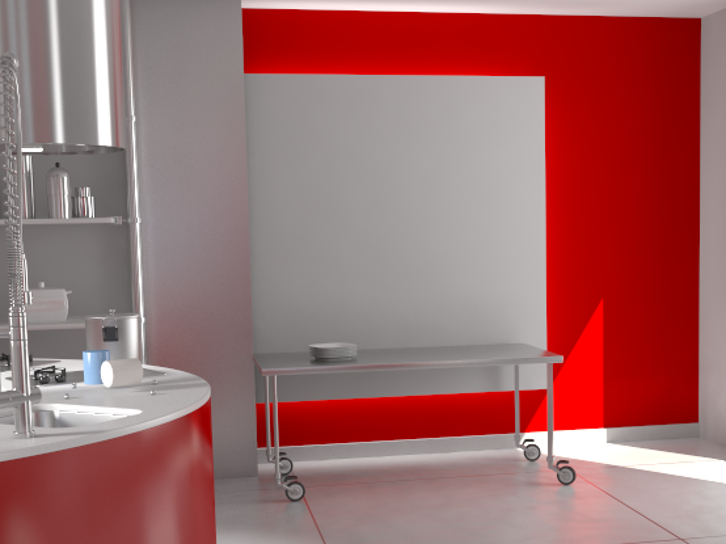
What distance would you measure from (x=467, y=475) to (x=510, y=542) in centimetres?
137

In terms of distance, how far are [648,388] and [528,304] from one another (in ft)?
3.54

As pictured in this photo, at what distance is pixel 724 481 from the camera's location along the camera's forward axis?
594cm

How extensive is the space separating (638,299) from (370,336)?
1.77m

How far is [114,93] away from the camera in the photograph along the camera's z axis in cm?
405

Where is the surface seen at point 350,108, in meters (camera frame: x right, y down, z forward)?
(-0.06, -0.90, 6.51)

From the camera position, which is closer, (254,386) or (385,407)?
(254,386)

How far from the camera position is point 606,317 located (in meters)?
7.10

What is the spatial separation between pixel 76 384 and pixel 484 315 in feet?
11.1

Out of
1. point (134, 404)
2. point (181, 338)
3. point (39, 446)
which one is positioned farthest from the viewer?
point (181, 338)

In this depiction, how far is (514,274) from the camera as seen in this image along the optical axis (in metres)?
6.68

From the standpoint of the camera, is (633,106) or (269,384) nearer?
(269,384)

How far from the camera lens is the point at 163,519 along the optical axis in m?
3.07

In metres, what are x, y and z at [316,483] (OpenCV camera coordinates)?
(-0.25, 1.14, 6.22)

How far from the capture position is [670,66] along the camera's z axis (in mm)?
7098

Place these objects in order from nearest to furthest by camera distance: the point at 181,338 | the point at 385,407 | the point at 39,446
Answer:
the point at 39,446, the point at 181,338, the point at 385,407

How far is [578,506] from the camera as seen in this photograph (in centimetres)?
551

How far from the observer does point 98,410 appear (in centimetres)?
328

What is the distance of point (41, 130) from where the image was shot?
384 cm

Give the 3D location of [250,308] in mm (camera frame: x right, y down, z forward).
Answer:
(-608, 203, 6398)

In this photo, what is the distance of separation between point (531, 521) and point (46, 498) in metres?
3.03

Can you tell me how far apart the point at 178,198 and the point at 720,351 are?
10.9 ft
